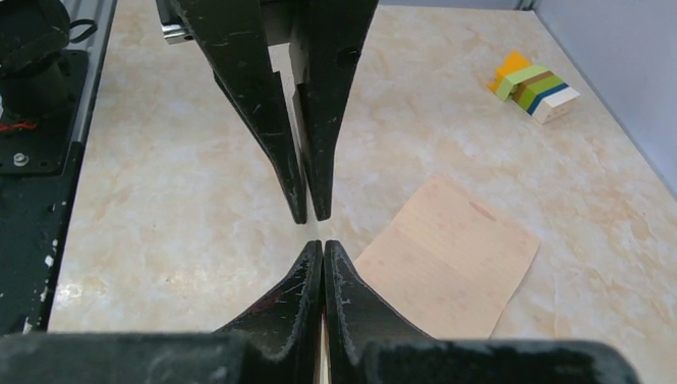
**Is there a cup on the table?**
No, there is no cup in view.

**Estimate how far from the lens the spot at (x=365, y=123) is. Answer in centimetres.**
I'd estimate 55.7 cm.

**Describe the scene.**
Dark gripper jaws are seen over a pale, marbled tabletop, with a second pair of black fingers reaching in from above. A light peach sheet lies on the table, and a small multicoloured striped object sits farther back near a grey panel. Part of a dark metal frame or base is visible on the left.

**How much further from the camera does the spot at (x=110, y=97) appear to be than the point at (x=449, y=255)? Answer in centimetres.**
Close to 7.1 cm.

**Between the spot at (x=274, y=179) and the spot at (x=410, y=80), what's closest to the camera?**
It looks like the spot at (x=274, y=179) is nearer.

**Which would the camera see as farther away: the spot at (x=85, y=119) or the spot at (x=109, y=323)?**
The spot at (x=85, y=119) sits farther back.

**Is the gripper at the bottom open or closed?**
It looks closed, with its fingertips together.

